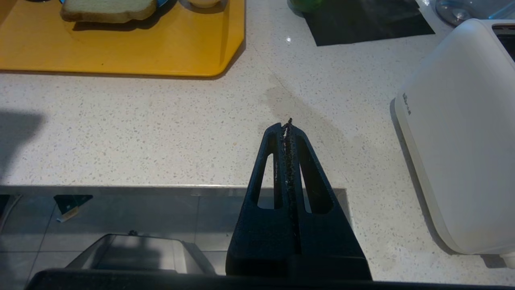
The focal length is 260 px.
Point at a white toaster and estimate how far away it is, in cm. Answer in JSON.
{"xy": [462, 141], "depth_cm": 26.8}
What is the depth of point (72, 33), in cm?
42.6
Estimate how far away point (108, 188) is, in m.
0.322
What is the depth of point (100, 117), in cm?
36.1
